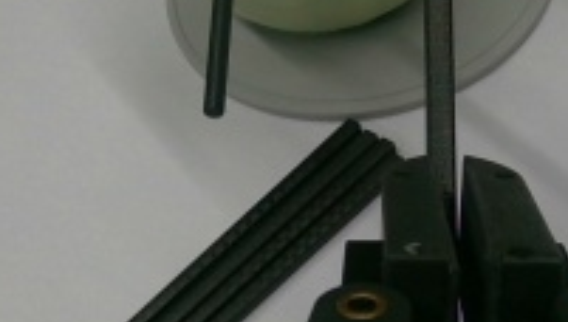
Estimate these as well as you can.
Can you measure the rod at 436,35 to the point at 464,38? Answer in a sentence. In the real scene, the rod at 436,35 and the point at 464,38 are separated by 4.3 inches, point to point.
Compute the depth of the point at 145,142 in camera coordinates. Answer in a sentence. From the lens, the point at 145,142 is about 9.2 inches away.
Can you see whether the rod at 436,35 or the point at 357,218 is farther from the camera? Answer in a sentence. Of the rod at 436,35 and the point at 357,218, the more remote from the camera is the point at 357,218.
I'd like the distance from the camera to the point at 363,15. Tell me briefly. The depth of the point at 363,15 is 8.2 inches.
